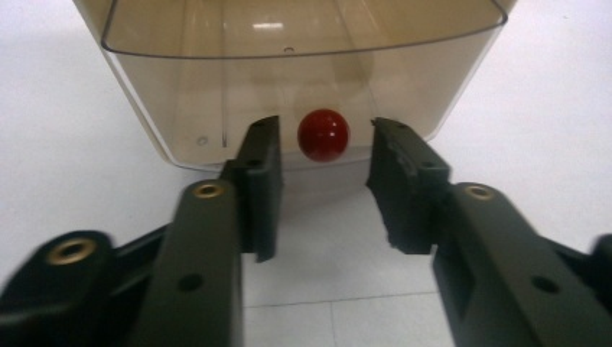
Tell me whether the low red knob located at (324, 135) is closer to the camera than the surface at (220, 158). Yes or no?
yes

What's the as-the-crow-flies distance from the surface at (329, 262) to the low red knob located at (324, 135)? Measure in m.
0.065

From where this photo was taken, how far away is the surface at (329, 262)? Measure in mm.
136

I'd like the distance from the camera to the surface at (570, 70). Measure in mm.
207

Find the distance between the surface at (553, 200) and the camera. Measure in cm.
15.4

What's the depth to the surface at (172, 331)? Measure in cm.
4.6

